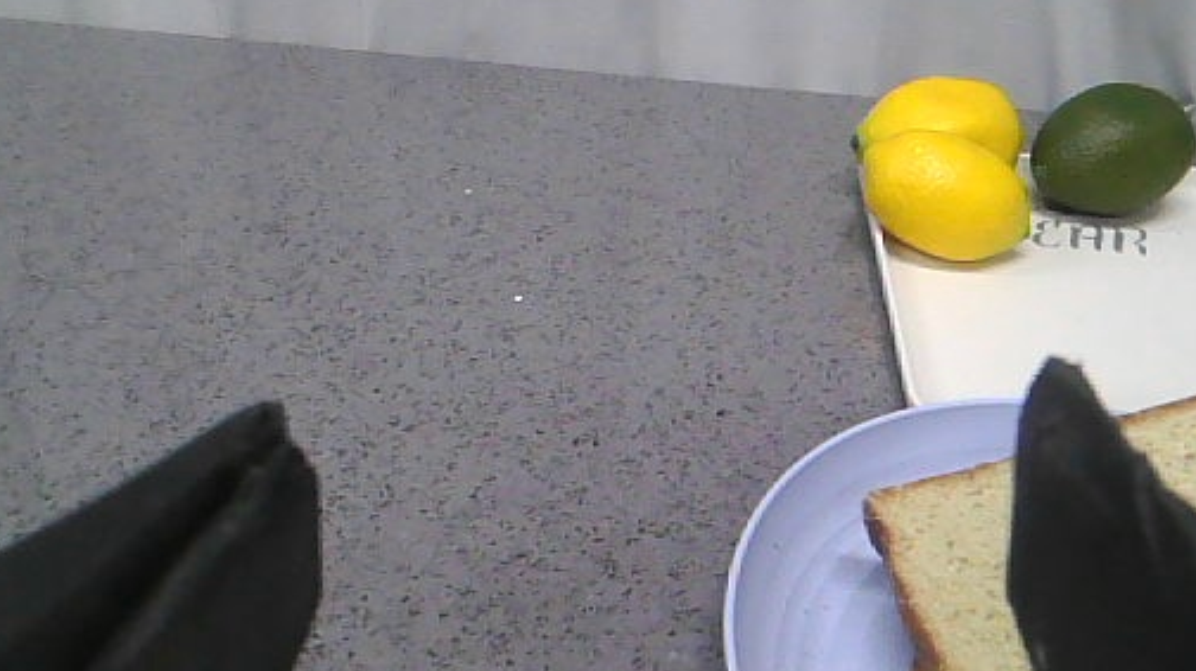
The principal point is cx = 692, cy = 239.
Query: Write the position of the dark green lime relative to the camera as x, y, z, in cm, using the axes x right, y up, z backward.
Result: (20.6, 4.4, -57.0)
